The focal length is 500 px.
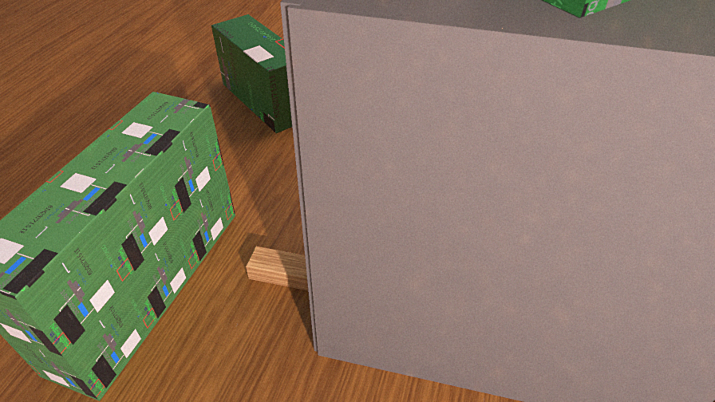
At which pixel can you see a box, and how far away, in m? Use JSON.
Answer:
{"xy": [254, 68], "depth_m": 0.661}

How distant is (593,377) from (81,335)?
1.298 feet

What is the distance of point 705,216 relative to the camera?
259mm

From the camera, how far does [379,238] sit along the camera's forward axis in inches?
13.00

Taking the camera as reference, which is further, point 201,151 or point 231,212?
point 231,212

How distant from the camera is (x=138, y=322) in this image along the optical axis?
45.5 centimetres

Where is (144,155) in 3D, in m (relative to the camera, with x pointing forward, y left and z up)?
(0.422, 0.179, 0.038)

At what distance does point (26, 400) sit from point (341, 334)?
0.277 m

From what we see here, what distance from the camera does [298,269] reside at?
504mm

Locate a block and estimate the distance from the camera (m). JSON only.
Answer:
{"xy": [278, 268], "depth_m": 0.505}

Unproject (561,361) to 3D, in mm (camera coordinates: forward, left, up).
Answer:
(379, -154, -122)

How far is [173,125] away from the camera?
0.453 metres

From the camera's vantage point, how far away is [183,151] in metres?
0.455

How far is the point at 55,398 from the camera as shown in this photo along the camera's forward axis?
0.431m

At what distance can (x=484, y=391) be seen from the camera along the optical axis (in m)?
0.437

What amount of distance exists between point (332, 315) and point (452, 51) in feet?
0.822

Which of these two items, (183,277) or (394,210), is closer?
(394,210)

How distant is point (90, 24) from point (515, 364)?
3.078 ft

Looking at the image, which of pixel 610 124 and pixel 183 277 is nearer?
pixel 610 124
